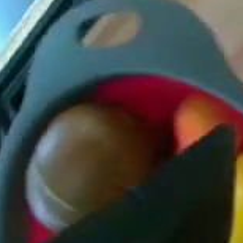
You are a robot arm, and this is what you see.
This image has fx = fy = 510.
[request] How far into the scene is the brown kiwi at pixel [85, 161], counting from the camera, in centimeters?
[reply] approximately 22.6 cm
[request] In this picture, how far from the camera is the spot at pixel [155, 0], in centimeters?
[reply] approximately 18.8 cm
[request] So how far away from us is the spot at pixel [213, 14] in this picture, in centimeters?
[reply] approximately 26.6 cm
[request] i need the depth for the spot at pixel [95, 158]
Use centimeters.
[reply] approximately 22.5 cm
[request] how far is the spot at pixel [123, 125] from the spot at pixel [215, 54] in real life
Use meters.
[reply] approximately 0.065 m
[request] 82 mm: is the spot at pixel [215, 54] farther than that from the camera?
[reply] yes
